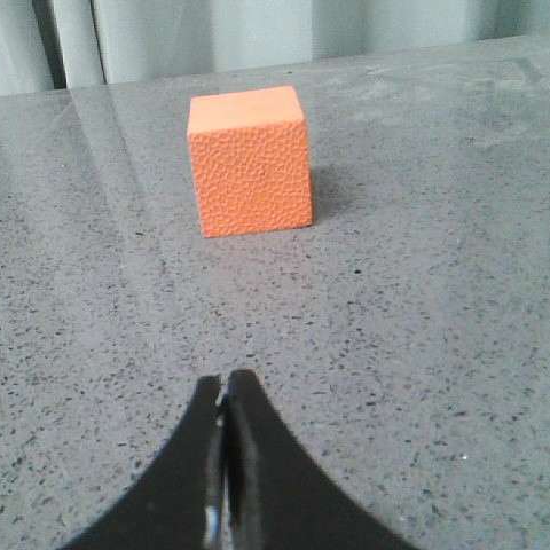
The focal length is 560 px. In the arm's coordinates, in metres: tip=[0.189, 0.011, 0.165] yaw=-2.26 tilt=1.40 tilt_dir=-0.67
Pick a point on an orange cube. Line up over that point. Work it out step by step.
Orange cube: at (250, 174)
Spot straight below the gripper: below the image
Error right in the image ≈ 0.007 m
Error up in the image ≈ 0.186 m
Image right, in the arm's axes = (cos(yaw), sin(yaw)) = (cos(-2.26), sin(-2.26)) = (-0.636, -0.772)
Image up, in the arm's axes = (-sin(yaw), cos(yaw)) = (0.772, -0.636)
Move = error right × image right + error up × image up = 0.007 × (-0.636, -0.772) + 0.186 × (0.772, -0.636) = (0.139, -0.124) m
Goal = tip + move = (0.189, 0.011) + (0.139, -0.124) = (0.328, -0.113) m
Distance to move = √(0.139² + (-0.124)²) = 0.186 m
Lined up before moving (within 0.02 m)? 0.186 ≥ 0.02, so no
